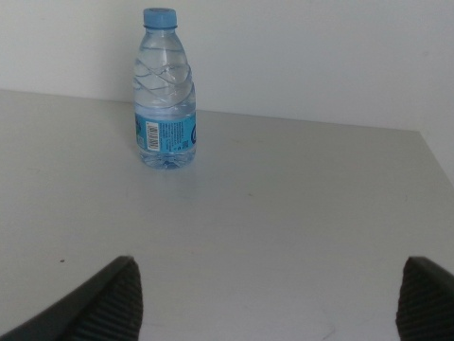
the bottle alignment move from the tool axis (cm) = 10 to the left / 0 up
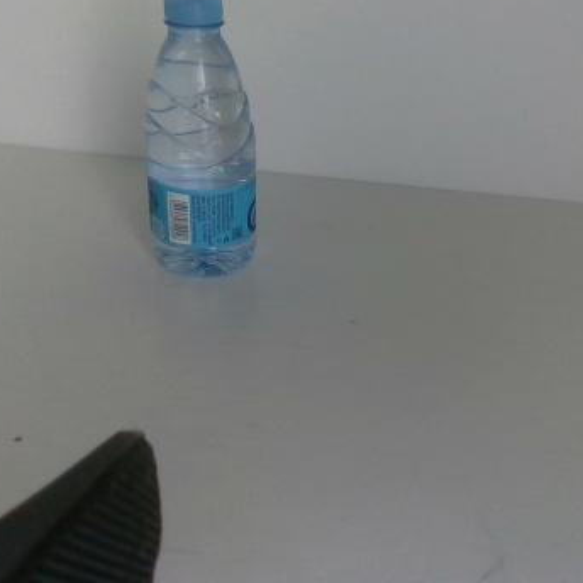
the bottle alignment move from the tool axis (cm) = 10 to the left / 0 up
